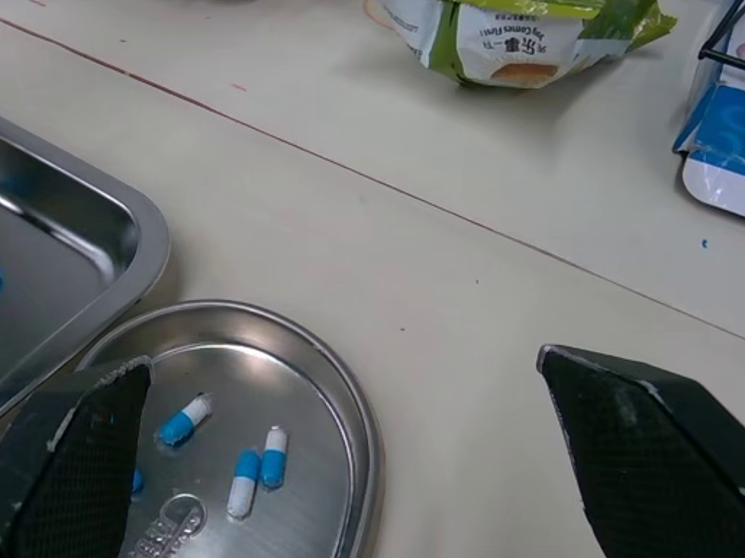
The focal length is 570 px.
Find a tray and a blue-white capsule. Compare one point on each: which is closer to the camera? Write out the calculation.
Tray: at (78, 244), depth ~ 25.4 cm
Blue-white capsule: at (250, 461), depth ~ 18.9 cm
Compare the depths: 18.9 < 25.4
Answer: blue-white capsule
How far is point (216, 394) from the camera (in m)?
0.204
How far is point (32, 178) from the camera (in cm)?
26.2
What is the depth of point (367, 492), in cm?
16.9
